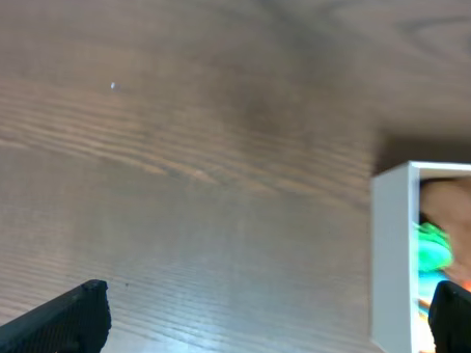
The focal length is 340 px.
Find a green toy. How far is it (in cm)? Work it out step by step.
Position in the image: (436, 258)
Edges: (434, 225), (435, 269)
Size in pixels = √((435 - 434)² + (269 - 225)²) = 44 px
True size ≈ 4.2 cm
Depth = focal length · true size / size in pixels = 340 · 4.2 / 44 = 32.5 cm
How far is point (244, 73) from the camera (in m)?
0.418
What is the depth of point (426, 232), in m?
0.325
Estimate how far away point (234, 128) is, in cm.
40.6
